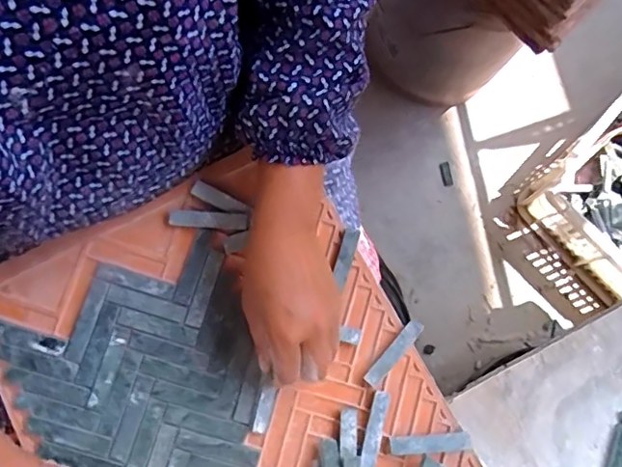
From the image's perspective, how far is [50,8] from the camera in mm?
254

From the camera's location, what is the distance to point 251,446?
0.431 metres

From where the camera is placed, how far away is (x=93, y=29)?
0.269 m

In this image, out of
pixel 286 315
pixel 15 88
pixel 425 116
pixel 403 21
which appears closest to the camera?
pixel 15 88

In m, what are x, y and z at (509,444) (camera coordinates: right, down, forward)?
(0.164, 0.174, 0.455)

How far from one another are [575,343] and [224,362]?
11.65 inches

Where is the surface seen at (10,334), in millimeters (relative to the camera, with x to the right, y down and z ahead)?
(-233, 78, 428)

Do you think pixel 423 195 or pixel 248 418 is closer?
pixel 248 418

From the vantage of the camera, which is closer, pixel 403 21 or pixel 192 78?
pixel 192 78

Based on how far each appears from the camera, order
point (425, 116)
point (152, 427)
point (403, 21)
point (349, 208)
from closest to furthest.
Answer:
point (152, 427)
point (349, 208)
point (403, 21)
point (425, 116)

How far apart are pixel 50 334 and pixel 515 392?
1.257ft

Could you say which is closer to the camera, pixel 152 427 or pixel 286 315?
pixel 286 315

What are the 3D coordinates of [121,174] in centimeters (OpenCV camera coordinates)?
(-13.0, -4.1, 37.9)

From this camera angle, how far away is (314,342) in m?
0.390

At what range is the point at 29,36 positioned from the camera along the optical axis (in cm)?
25.9

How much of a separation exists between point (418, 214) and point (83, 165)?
0.749 meters

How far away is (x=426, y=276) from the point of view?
100.9cm

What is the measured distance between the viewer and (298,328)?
0.381 meters

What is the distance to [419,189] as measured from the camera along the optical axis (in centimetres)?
102.2

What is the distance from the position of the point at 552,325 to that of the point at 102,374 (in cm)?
80.5

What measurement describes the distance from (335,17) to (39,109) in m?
0.196

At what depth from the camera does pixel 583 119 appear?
1011mm

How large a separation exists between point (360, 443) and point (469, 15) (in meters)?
0.536
